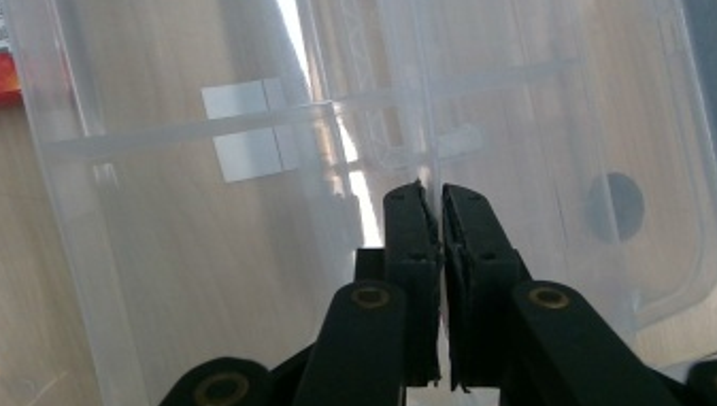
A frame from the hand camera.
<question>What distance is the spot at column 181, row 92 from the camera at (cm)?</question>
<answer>25.3 centimeters</answer>
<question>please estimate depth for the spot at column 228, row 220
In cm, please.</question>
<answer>25.4 centimeters</answer>
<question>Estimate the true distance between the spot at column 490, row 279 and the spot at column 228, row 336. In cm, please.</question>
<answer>20.2 centimeters</answer>
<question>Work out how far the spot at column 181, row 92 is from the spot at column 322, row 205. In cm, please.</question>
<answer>9.6 centimeters</answer>
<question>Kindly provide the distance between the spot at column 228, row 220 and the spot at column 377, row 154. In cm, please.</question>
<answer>8.9 centimeters</answer>
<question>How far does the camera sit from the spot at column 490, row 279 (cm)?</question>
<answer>8.0 centimeters</answer>
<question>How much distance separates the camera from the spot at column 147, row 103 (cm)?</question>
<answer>25.0 centimeters</answer>
